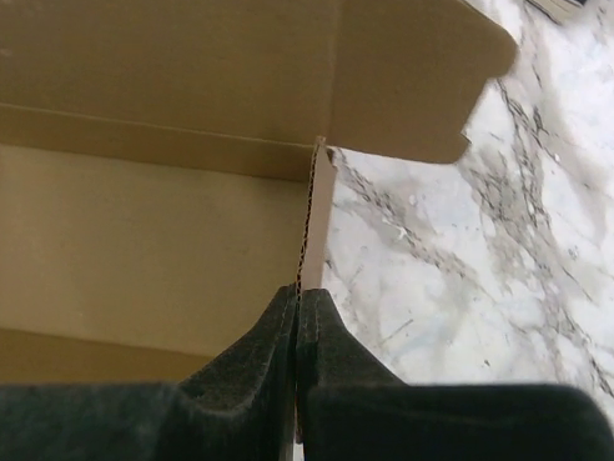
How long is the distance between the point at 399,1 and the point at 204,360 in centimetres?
17.6

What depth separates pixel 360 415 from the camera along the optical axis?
0.033 metres

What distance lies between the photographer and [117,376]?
0.691 feet

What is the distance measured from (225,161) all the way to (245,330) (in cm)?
8.0

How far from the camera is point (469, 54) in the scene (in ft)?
0.421

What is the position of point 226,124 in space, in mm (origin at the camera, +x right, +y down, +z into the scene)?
(-29, -38, 177)

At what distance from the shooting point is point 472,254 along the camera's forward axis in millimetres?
274

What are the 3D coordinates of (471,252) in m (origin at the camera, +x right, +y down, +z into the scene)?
(0.093, 0.013, 0.274)

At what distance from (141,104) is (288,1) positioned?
73mm

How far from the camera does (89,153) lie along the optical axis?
236 millimetres

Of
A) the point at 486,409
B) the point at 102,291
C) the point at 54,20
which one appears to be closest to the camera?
the point at 486,409

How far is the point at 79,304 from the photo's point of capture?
9.26 inches

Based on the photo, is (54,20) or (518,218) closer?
(54,20)

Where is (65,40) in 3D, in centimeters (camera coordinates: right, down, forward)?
(-7.2, -5.7, 14.9)

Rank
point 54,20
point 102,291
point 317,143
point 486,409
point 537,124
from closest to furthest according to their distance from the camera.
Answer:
point 486,409 → point 54,20 → point 317,143 → point 102,291 → point 537,124

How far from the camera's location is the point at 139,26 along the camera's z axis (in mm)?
140

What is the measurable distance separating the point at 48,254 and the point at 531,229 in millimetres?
257

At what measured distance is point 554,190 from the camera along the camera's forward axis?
0.284m

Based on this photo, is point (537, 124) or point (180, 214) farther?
point (537, 124)

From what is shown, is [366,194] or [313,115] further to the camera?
[366,194]

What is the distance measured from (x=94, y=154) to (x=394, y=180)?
0.509 feet

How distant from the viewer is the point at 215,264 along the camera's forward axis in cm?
23.8

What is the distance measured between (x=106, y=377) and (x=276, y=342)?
14.1cm
